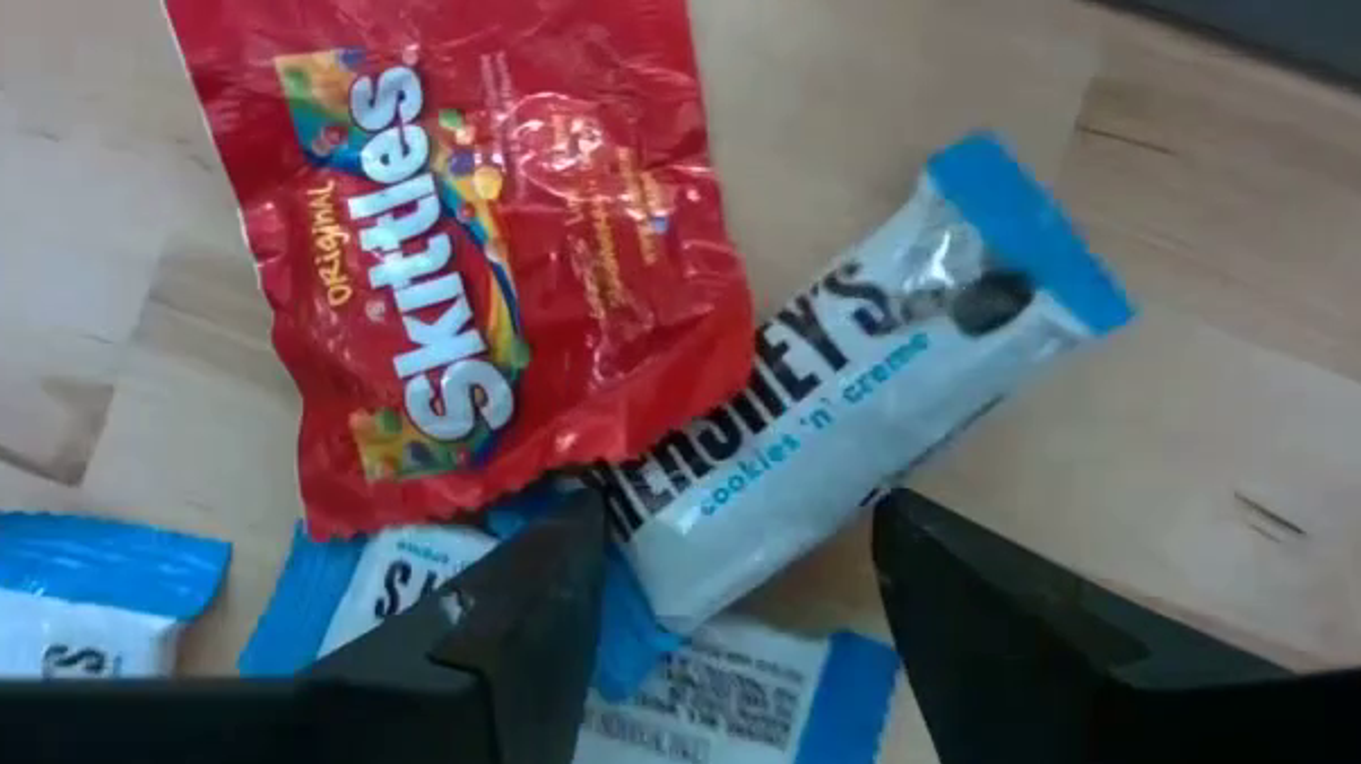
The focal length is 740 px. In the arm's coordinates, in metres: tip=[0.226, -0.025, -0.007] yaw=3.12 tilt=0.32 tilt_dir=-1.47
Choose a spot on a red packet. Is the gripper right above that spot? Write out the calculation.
Red packet: pixel (478, 247)
Going straight down, the gripper lands at: (756, 527)
Error right in the image ≈ -0.041 m
Error up in the image ≈ 0.041 m
Image right, in the arm's axes = (cos(yaw), sin(yaw)) = (cos(3.12), sin(3.12)) = (-1.000, 0.022)
Image up, in the arm's axes = (-sin(yaw), cos(yaw)) = (-0.022, -1.000)
Move = error right × image right + error up × image up = -0.041 × (-1.000, 0.022) + 0.041 × (-0.022, -1.000) = (0.040, -0.042) m
Goal = tip + move = (0.226, -0.025) + (0.040, -0.042) = (0.266, -0.067) m
Length of the move = √(0.040² + (-0.042)²) = 0.058 m
Lined up (within 0.02 m)? 0.058 ≥ 0.02, so no
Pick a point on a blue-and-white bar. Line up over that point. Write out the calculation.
Blue-and-white bar: pixel (862, 396)
Going straight down, the gripper lands at: (756, 527)
Error right in the image ≈ 0.014 m
Error up in the image ≈ 0.019 m
Image right, in the arm's axes = (cos(yaw), sin(yaw)) = (cos(3.12), sin(3.12)) = (-1.000, 0.022)
Image up, in the arm's axes = (-sin(yaw), cos(yaw)) = (-0.022, -1.000)
Move = error right × image right + error up × image up = 0.014 × (-1.000, 0.022) + 0.019 × (-0.022, -1.000) = (-0.014, -0.019) m
Goal = tip + move = (0.226, -0.025) + (-0.014, -0.019) = (0.212, -0.044) m
Length of the move = √((-0.014)² + (-0.019)²) = 0.024 m
Lined up already (within 0.02 m)? 0.024 ≥ 0.02, so no
